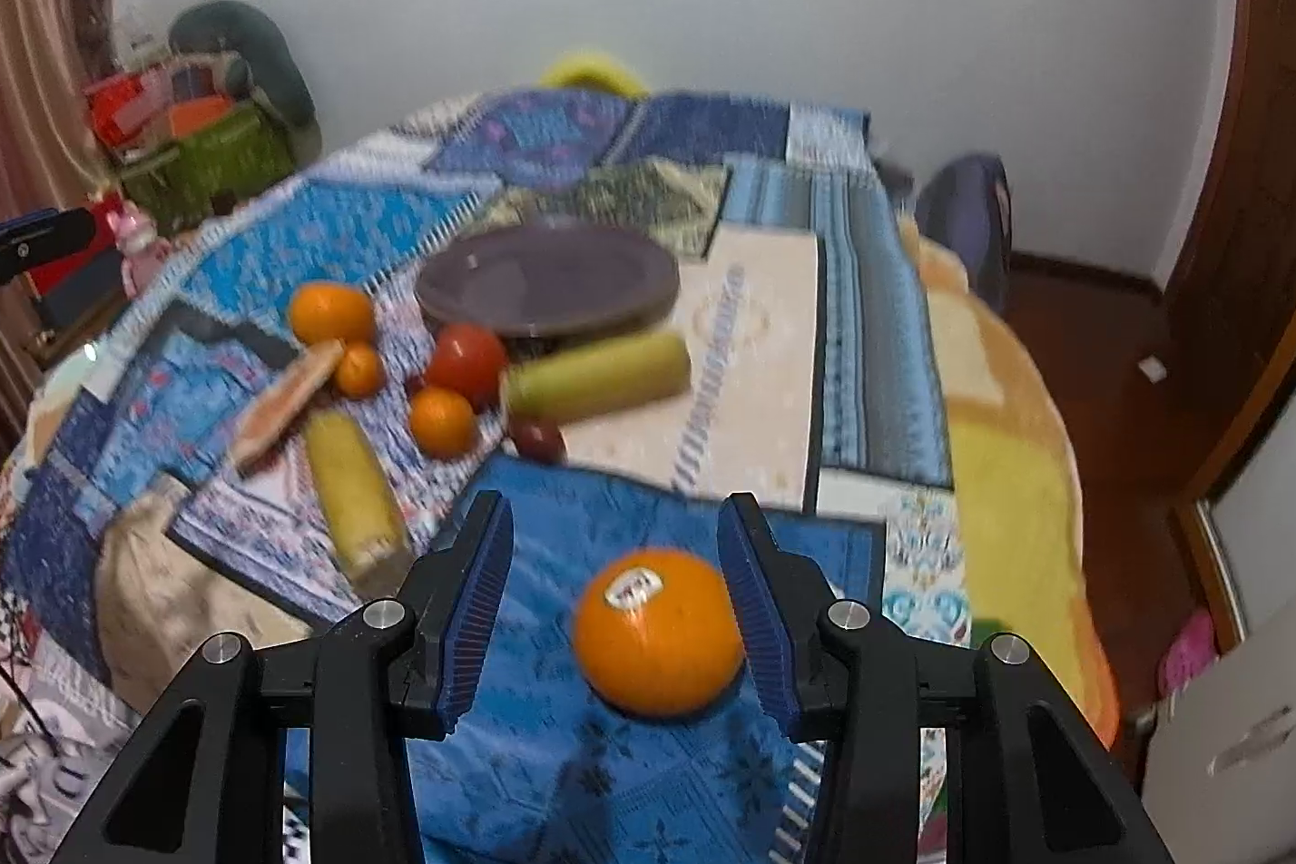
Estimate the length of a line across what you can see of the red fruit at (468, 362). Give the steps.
True size ≈ 4.1 cm
Opposite edges: (436, 346), (499, 378)
Apparent size = √((499 − 436)² + (378 − 346)²) = 71 px
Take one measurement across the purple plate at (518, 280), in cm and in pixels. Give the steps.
True size ≈ 19.2 cm
Opposite edges: (417, 280), (678, 280)
Apparent size = 678 − 417 = 261 px
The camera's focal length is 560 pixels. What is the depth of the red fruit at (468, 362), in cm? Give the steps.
Distance from the camera = focal length × true size ÷ apparent size = 560 × 4.1 ÷ 71 = 32.3 cm
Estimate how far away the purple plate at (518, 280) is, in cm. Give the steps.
Distance from the camera = focal length × true size ÷ apparent size = 560 × 19.2 ÷ 261 = 41.2 cm
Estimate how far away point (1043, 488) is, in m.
0.280
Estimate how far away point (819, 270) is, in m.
0.410
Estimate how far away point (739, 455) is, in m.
0.291
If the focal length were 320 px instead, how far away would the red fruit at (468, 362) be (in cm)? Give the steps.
Distance from the camera = focal length × true size ÷ apparent size = 320 × 4.1 ÷ 71 = 18.5 cm
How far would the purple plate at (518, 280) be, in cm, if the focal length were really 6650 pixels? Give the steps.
Distance from the camera = focal length × true size ÷ apparent size = 6650 × 19.2 ÷ 261 = 489.2 cm
